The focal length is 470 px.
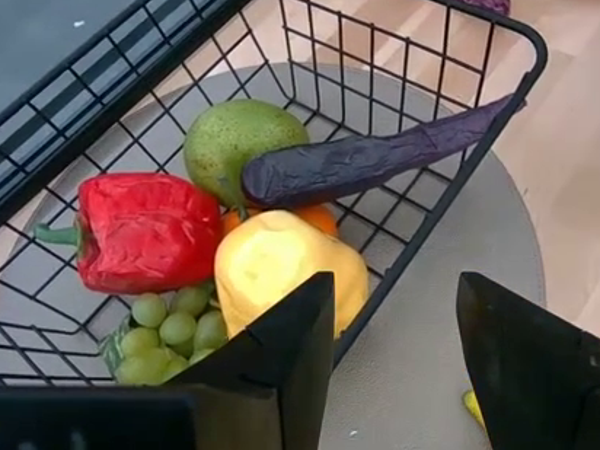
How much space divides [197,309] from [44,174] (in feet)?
0.686

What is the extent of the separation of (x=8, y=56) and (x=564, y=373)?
2.300 m

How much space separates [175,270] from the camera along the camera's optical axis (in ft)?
0.875

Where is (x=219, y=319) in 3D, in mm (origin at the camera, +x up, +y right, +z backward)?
(-52, -44, -268)

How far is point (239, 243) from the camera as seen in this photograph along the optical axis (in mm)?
216

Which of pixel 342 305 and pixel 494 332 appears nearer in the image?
pixel 494 332

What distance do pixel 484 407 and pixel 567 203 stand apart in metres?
0.274

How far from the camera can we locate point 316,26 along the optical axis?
442 mm

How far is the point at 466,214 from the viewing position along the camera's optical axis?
1.035ft

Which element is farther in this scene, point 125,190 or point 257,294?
point 125,190

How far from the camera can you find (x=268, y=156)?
0.274 metres

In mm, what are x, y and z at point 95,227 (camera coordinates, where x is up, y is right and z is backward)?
(-1, -109, -266)

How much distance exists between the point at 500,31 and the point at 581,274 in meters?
0.232

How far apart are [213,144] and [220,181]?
0.023 m

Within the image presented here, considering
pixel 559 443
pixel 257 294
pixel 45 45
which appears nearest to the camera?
pixel 559 443

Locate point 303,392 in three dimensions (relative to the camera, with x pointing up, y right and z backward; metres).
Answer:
(-0.026, 0.001, -0.072)

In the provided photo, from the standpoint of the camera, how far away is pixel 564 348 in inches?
2.59

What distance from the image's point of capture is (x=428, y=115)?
364 mm

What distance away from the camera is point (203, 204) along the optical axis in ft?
0.928

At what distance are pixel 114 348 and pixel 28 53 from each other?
2.009 metres

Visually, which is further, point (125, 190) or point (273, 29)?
point (273, 29)

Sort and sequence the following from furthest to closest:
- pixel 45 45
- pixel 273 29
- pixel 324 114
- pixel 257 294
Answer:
pixel 45 45
pixel 273 29
pixel 324 114
pixel 257 294

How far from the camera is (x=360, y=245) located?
32.3 cm
